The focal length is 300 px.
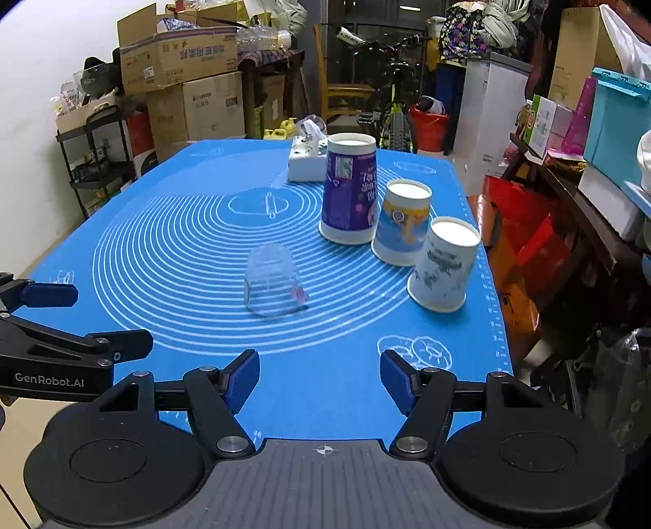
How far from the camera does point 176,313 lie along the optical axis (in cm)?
28.9

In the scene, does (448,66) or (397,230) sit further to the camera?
(448,66)

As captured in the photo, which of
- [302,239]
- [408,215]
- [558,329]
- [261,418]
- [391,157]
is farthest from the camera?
[558,329]

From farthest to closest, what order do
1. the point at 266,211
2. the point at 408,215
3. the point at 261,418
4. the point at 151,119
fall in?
the point at 151,119, the point at 266,211, the point at 408,215, the point at 261,418

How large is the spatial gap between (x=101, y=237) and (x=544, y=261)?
40.48 inches

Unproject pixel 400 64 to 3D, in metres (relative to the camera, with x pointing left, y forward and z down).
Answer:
(-0.265, 0.837, -0.777)

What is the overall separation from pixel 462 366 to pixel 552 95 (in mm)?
1137

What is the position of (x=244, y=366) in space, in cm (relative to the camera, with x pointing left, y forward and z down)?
(3.1, 11.2, 3.1)

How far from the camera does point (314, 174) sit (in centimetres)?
49.8

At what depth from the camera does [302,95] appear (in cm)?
190.2

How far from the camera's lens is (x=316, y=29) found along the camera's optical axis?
1.477m

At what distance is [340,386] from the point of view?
0.777ft

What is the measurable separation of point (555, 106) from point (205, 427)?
1.122 m

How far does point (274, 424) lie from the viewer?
0.211 metres

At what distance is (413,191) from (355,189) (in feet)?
0.217

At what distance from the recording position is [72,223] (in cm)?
112.1

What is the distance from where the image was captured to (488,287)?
1.064 ft

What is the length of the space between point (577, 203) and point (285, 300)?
2.375 feet

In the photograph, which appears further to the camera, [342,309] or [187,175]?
[187,175]

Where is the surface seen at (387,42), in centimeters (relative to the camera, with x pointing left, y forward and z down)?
(-31.8, 115.7, -124.4)

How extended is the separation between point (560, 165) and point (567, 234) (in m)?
0.217

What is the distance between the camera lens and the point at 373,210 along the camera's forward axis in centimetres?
36.2

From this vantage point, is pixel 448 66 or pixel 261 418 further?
pixel 448 66
